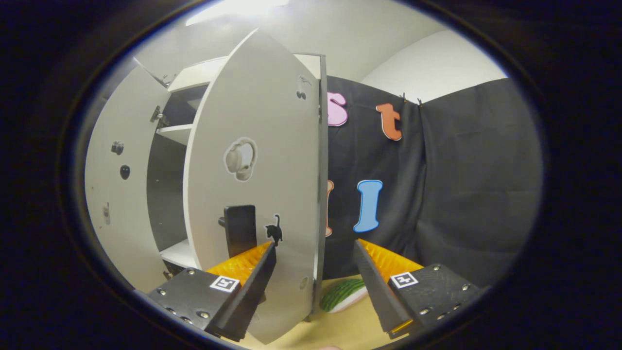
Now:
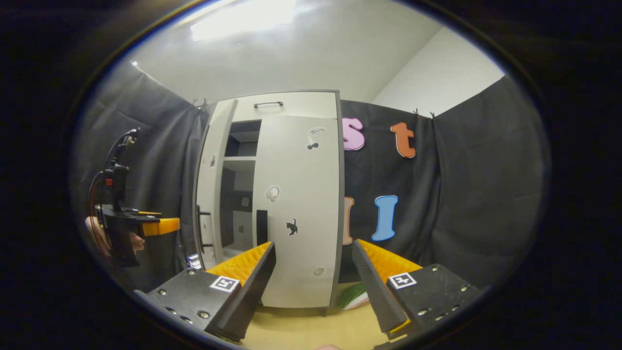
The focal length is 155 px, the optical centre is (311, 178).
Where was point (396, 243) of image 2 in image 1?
[380, 235]
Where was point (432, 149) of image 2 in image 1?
[418, 135]
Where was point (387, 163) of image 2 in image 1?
[371, 144]
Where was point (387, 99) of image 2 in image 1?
[372, 83]
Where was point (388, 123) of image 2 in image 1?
[373, 102]
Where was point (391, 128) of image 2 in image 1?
[377, 107]
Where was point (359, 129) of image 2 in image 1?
[342, 104]
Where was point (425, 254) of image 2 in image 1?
[409, 248]
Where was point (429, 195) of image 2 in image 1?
[415, 183]
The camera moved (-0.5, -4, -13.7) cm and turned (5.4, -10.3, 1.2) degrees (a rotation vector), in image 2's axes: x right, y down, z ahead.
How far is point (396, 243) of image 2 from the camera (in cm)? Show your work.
Same point in image 1: (380, 235)
Lens distortion: too large to triangulate
Depth by eye ≈ 80.3 cm
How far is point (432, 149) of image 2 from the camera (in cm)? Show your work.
Same point in image 1: (418, 135)
Lens distortion: too large to triangulate
Depth by eye ≈ 85.7 cm
